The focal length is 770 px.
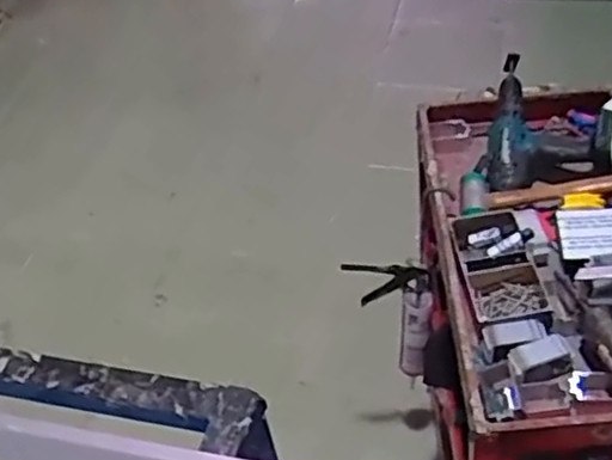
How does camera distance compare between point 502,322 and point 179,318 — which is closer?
point 502,322

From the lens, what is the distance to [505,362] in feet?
3.118

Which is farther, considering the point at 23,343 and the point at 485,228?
the point at 23,343

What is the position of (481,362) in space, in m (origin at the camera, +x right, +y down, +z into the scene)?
(0.229, 0.174, 0.987)

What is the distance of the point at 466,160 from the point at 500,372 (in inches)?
17.89

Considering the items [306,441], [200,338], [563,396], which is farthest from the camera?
[200,338]

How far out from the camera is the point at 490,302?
3.483 feet

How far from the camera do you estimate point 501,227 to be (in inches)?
43.60

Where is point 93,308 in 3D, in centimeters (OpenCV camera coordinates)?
(-54.8, 20.7, 204.3)

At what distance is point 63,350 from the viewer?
2.042 m

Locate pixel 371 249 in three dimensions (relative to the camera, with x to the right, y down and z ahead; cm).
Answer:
(14.1, 4.2, 166.2)

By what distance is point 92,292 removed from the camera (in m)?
2.040

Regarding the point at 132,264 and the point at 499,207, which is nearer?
the point at 499,207

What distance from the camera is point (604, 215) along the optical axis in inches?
43.13

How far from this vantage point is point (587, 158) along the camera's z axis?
45.88 inches

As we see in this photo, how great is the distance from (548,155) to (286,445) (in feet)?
2.864

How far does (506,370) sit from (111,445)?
0.479 meters

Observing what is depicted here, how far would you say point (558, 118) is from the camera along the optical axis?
130.6 cm

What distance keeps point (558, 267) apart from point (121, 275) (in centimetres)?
127.5

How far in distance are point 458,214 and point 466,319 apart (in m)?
0.199

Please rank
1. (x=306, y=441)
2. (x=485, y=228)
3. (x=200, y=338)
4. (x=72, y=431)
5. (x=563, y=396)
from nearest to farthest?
1. (x=72, y=431)
2. (x=563, y=396)
3. (x=485, y=228)
4. (x=306, y=441)
5. (x=200, y=338)

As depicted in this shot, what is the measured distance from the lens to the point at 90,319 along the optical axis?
203.9 cm

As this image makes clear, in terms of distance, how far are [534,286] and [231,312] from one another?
1.077 meters
